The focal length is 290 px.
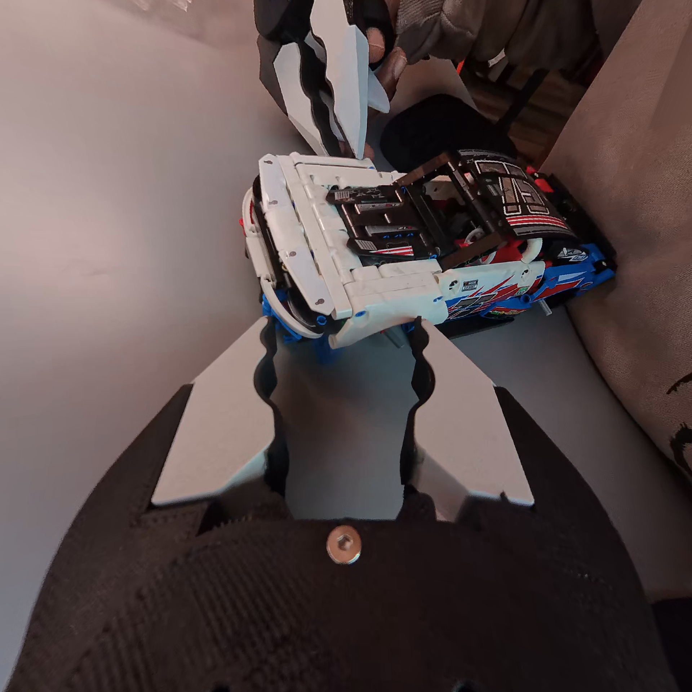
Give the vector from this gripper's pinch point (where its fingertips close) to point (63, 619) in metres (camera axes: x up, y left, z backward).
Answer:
(-0.057, 0.044, 0.108)

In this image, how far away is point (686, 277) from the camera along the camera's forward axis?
0.190 metres

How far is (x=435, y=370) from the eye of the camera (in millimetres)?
97

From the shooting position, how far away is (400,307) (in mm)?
140

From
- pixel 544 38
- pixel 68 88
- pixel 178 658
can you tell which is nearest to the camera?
pixel 178 658

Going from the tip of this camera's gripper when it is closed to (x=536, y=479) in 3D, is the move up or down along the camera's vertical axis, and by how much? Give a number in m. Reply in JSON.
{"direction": "down", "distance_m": 0.044}

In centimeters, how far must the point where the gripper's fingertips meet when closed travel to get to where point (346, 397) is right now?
4.5

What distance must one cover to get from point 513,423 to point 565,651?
4.7 cm

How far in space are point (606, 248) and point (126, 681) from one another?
0.311m

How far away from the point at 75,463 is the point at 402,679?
13.9cm

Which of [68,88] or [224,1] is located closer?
[68,88]

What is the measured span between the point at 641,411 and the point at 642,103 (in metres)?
0.223

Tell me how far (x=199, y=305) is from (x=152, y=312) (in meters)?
0.022

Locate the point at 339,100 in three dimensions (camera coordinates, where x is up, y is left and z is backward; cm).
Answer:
(14.8, 0.4, -17.4)

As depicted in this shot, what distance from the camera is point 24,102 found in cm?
17.8

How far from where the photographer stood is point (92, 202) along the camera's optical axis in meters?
0.165

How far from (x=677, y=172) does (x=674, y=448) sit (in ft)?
0.612

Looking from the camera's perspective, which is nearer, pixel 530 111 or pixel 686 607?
pixel 686 607

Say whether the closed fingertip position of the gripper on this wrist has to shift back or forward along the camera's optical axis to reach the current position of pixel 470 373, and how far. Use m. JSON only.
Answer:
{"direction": "back", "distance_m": 0.057}

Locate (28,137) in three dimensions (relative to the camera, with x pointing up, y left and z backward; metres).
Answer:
(0.121, 0.184, -0.169)

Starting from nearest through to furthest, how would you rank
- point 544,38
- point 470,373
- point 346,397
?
1. point 470,373
2. point 346,397
3. point 544,38

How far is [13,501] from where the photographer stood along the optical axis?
10.5 centimetres

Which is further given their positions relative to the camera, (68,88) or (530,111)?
(530,111)

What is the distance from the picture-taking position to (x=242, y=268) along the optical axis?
17.8cm

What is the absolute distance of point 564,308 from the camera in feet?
0.884

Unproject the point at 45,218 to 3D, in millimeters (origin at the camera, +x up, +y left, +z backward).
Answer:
(67, 158, -152)

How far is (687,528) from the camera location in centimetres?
20.2
